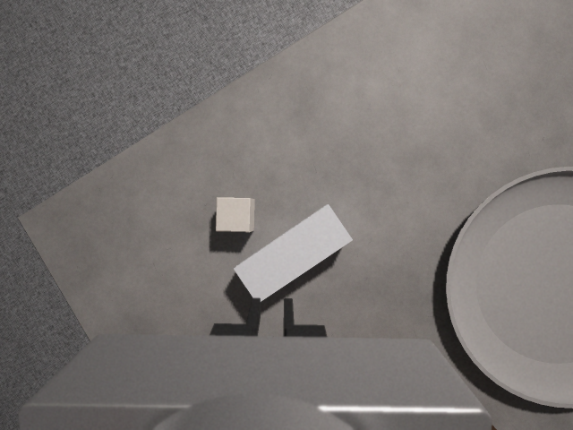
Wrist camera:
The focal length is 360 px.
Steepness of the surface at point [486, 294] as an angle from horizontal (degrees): 0
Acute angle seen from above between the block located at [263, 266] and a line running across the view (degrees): 34
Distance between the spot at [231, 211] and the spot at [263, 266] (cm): 6.5
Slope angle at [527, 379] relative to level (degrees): 23
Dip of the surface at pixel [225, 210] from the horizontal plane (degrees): 0
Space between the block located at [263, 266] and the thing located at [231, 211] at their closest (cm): 2.2
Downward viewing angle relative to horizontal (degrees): 87
